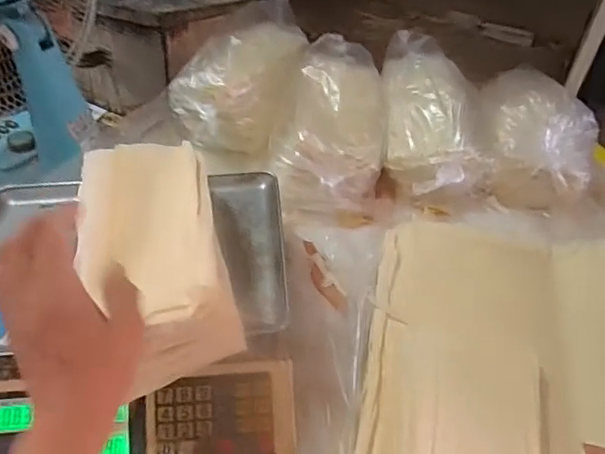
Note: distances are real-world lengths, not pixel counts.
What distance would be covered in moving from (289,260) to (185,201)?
0.20 metres

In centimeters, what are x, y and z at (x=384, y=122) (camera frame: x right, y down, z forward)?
(12.5, -15.9, 76.7)

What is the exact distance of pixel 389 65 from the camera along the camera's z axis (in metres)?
0.84

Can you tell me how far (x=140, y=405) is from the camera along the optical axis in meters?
0.47

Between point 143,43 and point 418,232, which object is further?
point 143,43

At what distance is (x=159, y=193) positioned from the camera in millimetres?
492

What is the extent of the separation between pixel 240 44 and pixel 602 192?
0.60m

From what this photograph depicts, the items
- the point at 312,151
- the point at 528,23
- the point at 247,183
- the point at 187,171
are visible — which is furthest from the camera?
the point at 528,23

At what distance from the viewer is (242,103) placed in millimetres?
781

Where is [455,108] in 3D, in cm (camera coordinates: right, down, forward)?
(21.6, -16.8, 71.0)

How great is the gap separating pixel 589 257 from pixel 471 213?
15.6 centimetres

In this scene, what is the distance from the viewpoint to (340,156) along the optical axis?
688 mm

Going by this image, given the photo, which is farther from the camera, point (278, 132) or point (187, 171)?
point (278, 132)

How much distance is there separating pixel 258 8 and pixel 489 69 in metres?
0.54

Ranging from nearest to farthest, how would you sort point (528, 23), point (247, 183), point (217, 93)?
point (247, 183)
point (217, 93)
point (528, 23)

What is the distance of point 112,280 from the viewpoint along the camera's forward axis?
335 mm

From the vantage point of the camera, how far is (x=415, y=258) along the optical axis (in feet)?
2.09

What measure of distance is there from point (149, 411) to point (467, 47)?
1.08 m

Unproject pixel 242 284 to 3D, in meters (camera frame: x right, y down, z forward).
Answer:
(-0.060, 0.057, 0.507)

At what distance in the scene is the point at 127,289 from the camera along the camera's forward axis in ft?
1.08

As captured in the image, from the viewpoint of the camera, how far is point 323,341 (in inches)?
22.34

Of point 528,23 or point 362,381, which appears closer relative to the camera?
point 362,381

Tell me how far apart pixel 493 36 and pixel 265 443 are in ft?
3.57
